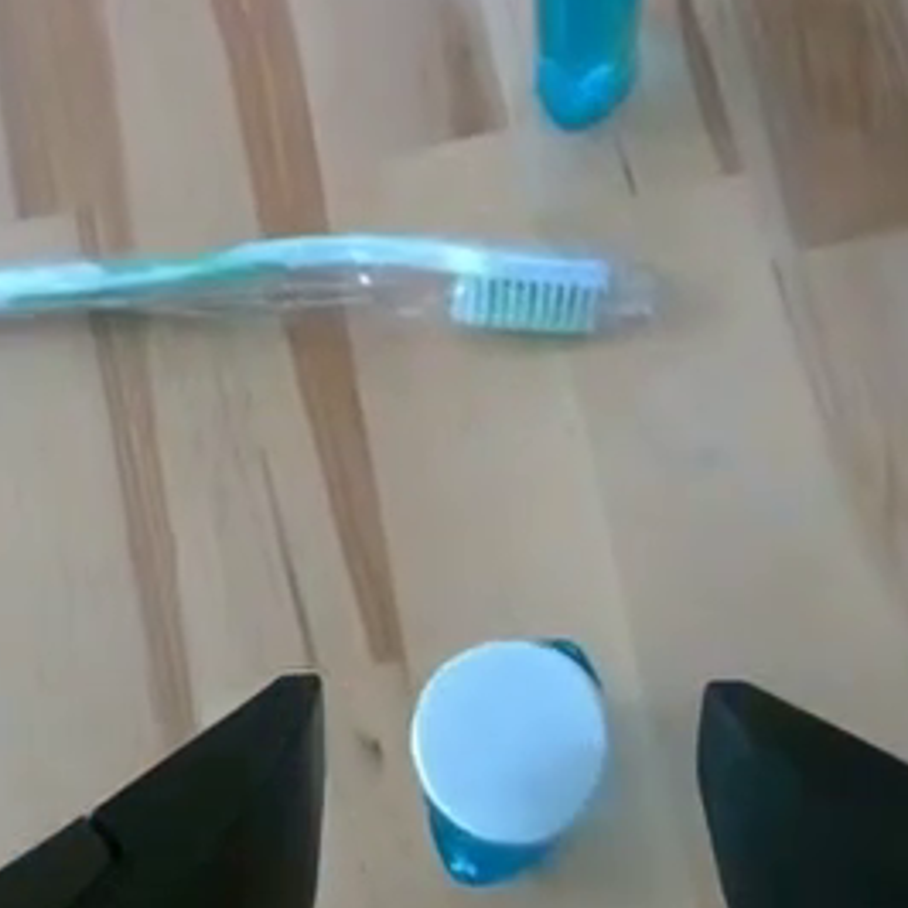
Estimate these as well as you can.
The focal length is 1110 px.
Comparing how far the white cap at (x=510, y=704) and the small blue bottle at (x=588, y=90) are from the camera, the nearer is the white cap.
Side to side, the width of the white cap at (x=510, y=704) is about 2.2 centimetres.
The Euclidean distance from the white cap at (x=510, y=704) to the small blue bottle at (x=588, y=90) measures 16.1 centimetres.
